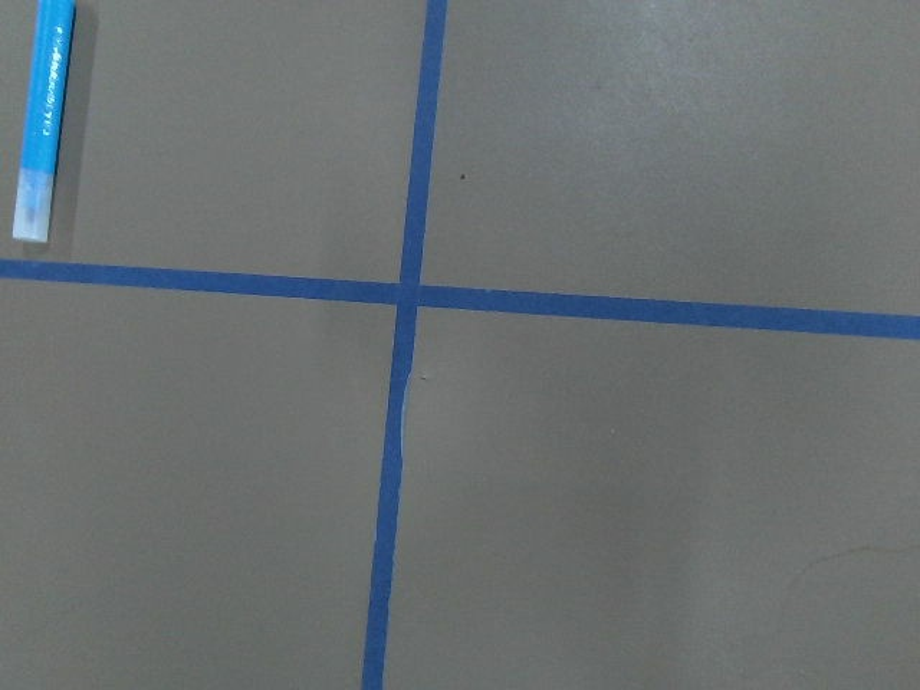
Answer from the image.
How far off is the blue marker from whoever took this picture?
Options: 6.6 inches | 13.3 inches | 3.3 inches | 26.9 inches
13.3 inches
